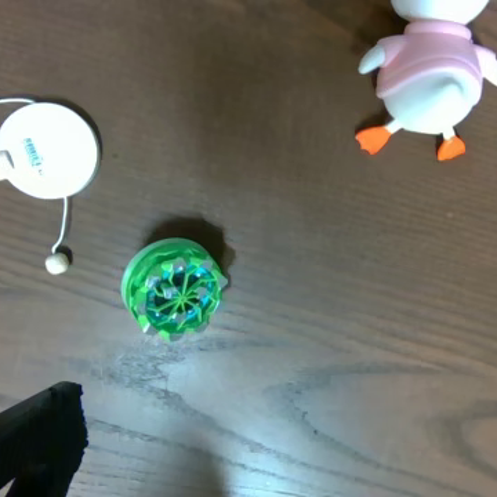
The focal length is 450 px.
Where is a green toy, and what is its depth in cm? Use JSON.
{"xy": [173, 285], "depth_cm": 22.9}
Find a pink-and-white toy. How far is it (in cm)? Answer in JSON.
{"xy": [431, 61], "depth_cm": 22.0}
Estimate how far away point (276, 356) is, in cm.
27.7
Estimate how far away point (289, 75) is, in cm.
25.6
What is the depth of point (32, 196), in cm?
24.7
